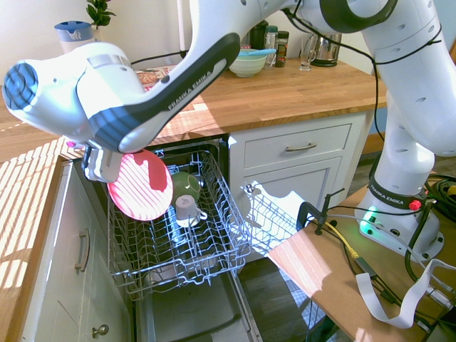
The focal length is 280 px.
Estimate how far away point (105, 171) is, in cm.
55.6
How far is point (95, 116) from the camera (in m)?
0.381
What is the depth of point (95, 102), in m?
0.383
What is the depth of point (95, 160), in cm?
53.1
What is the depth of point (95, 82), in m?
0.388
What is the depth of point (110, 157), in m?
0.569
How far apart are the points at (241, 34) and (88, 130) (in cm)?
29.7
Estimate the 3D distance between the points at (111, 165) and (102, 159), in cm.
3.2
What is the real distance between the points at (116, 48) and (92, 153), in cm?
21.0
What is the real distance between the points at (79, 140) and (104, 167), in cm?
8.3
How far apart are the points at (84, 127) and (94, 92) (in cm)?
10.3
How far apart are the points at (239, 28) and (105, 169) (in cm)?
37.0
